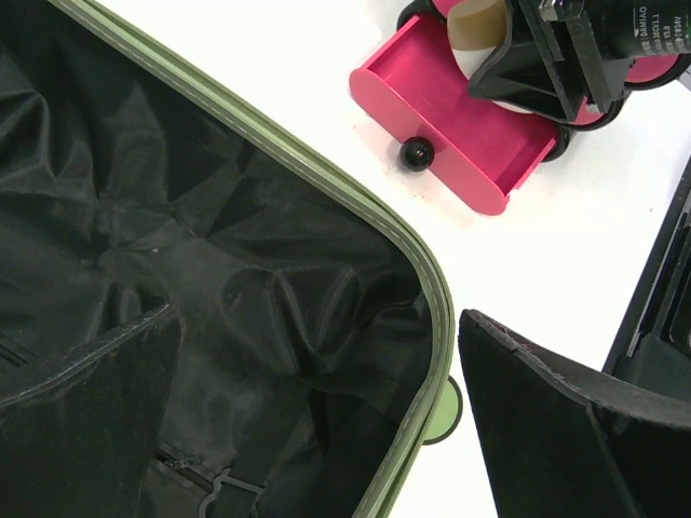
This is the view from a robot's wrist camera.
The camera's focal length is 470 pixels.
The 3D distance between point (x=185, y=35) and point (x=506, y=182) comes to 314 millimeters.
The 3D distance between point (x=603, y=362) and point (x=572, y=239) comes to 120 millimeters.
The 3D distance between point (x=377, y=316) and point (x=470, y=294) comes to 132 millimeters.
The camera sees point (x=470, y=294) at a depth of 413 millimeters.
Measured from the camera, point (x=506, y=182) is 431 millimeters away.
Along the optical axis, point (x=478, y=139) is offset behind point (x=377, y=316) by 131 millimeters.
